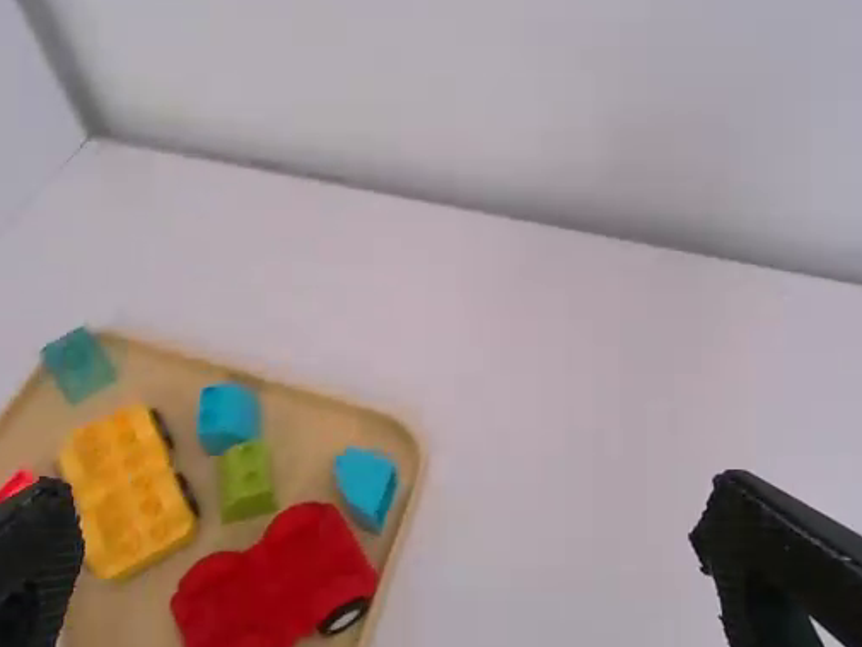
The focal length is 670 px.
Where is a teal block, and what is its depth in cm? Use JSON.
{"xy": [81, 364], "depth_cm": 43.1}
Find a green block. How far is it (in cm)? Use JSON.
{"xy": [250, 482], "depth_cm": 36.3}
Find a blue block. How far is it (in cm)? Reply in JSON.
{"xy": [229, 415], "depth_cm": 39.0}
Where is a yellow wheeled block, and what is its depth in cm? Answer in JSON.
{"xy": [122, 489], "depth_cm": 36.8}
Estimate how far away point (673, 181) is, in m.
0.47
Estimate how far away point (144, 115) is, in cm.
60.9
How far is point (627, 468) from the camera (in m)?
0.38
